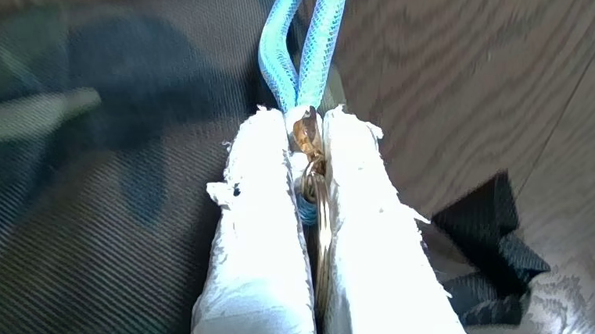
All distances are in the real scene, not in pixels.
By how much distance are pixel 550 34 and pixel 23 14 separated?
22.4 cm

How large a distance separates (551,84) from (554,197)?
0.302 ft

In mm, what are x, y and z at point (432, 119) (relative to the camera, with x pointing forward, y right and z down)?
(259, 67, -24)

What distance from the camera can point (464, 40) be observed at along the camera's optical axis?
8.92 inches

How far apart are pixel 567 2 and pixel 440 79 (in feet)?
0.192

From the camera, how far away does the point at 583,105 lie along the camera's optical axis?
0.858ft

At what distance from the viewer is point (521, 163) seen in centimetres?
29.0

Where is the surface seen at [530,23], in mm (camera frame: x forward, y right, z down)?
(223, 99, -62)

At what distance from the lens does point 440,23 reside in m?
0.219

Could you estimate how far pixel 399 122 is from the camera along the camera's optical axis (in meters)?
0.259

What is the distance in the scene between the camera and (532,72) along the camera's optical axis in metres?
0.243

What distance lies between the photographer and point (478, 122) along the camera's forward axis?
0.868 ft

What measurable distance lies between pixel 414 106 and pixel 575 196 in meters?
0.135

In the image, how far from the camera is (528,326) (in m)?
0.442

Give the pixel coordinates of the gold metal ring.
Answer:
(312, 164)
